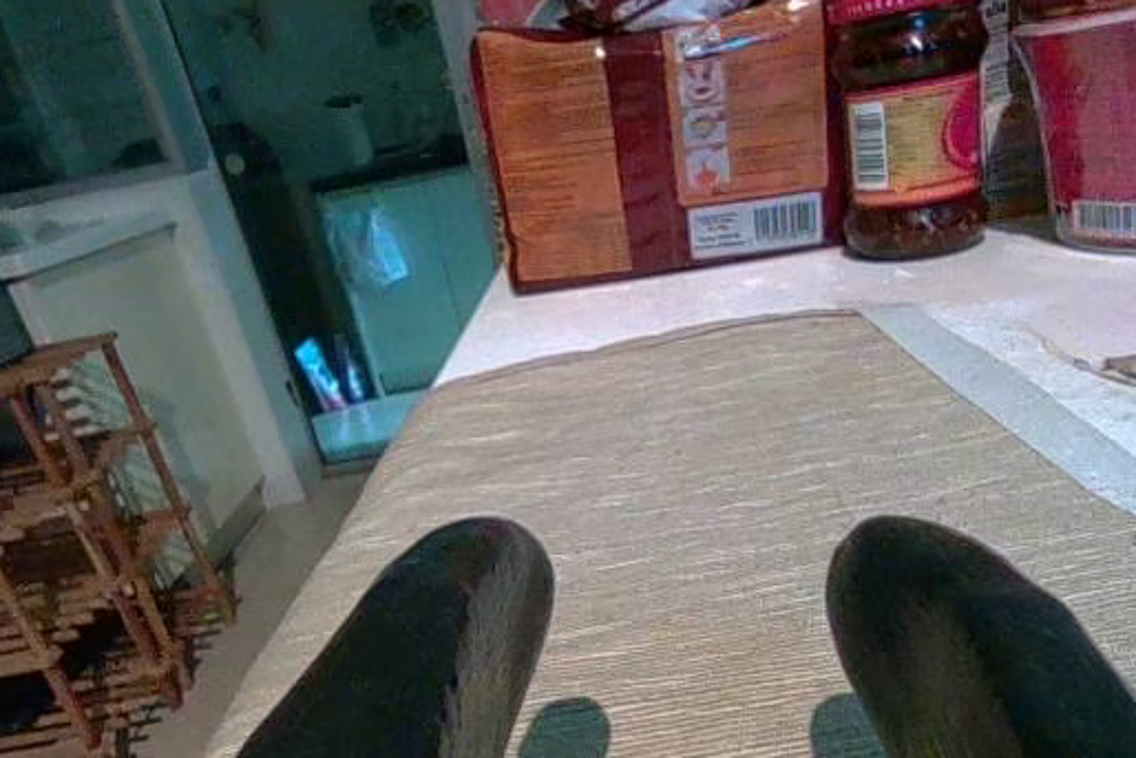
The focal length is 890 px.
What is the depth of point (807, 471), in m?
0.223
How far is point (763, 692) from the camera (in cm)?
15.1
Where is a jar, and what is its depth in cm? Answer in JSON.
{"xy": [911, 45], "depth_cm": 35.8}
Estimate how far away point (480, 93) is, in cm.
42.6
